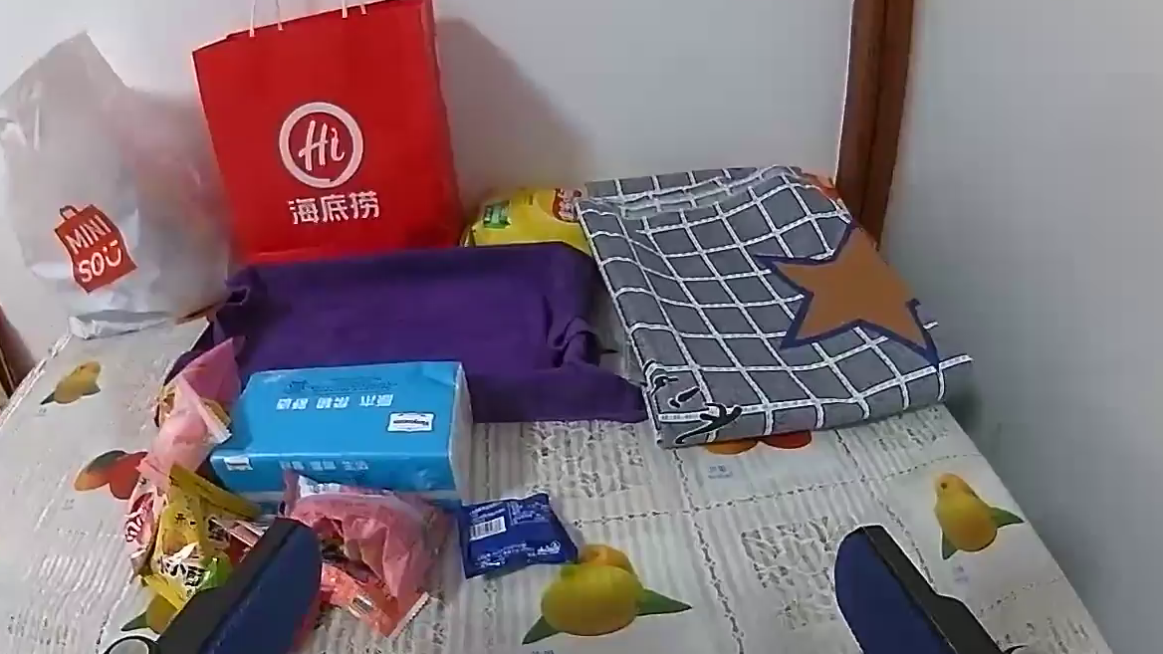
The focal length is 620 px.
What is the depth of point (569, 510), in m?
0.36
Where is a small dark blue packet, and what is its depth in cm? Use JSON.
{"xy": [501, 535], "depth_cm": 32.6}
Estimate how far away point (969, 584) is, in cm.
28.7
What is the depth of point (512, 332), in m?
0.51
